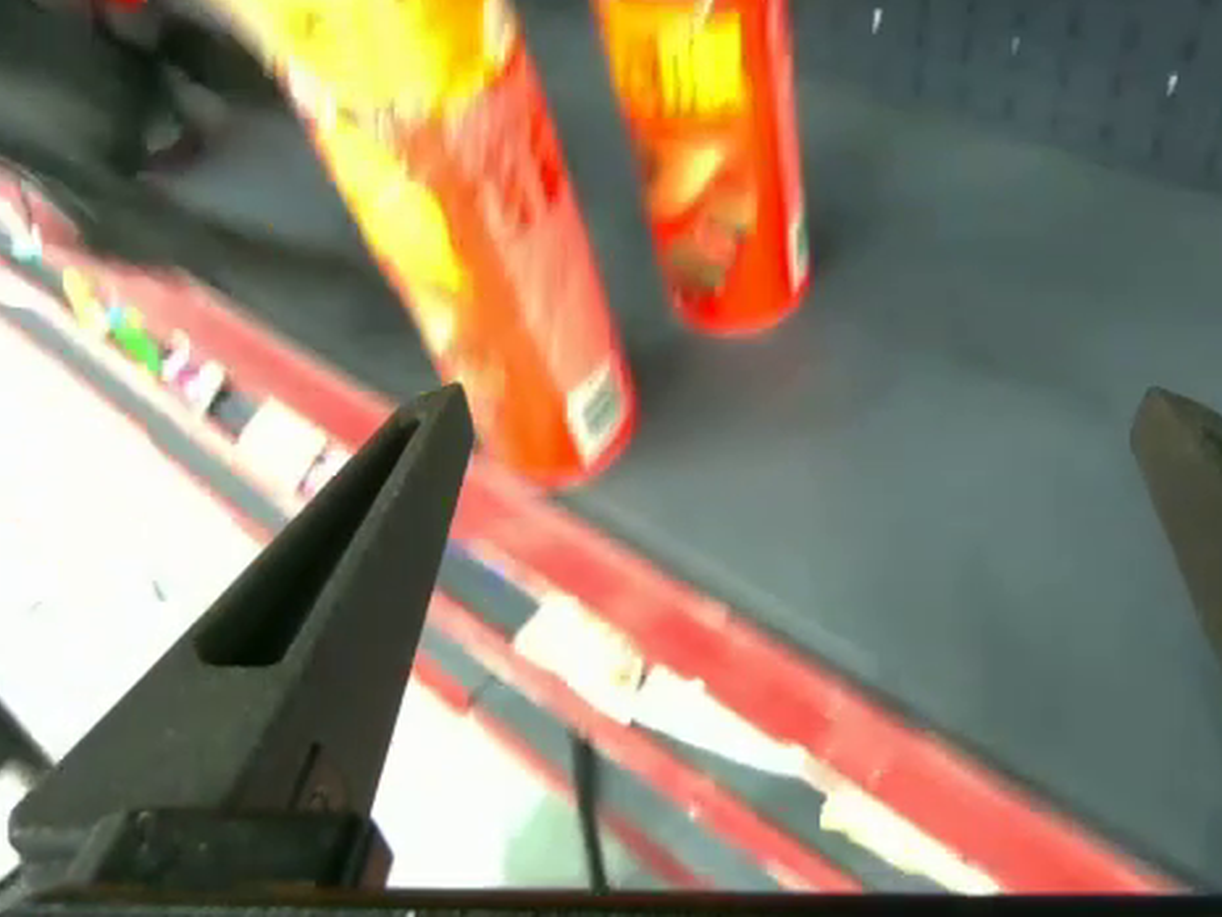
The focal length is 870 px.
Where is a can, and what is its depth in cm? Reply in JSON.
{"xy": [697, 40], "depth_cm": 27.6}
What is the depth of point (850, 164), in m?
0.433
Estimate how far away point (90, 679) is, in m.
1.294
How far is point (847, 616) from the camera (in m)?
0.282
